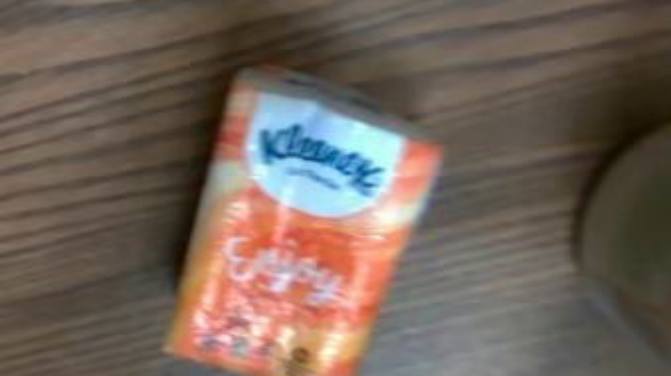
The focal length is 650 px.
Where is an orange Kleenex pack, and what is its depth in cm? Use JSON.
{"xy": [323, 167], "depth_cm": 14.8}
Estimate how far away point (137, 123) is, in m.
0.170
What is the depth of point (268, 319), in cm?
16.8
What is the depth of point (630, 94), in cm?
17.4
